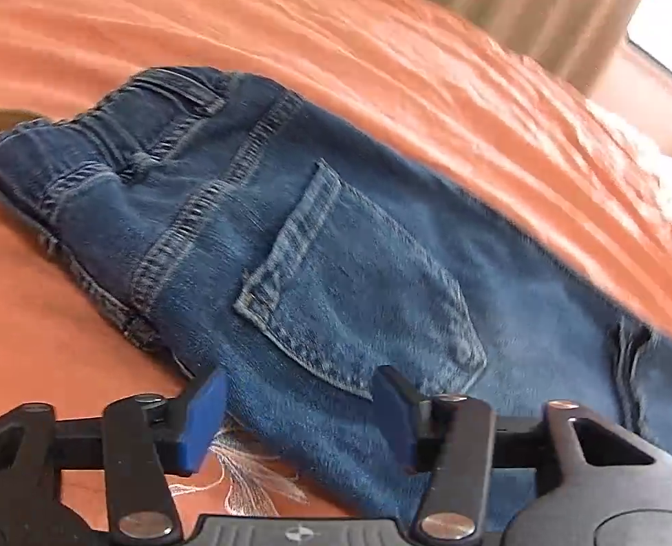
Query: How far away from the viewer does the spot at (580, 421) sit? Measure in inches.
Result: About 3.6in
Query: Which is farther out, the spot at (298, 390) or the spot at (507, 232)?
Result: The spot at (507, 232)
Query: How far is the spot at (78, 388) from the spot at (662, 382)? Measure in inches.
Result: About 17.7in
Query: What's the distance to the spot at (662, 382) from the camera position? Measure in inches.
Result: About 15.3in
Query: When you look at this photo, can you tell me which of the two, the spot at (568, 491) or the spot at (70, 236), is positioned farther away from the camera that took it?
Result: The spot at (70, 236)
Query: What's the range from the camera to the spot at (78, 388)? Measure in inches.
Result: About 7.9in
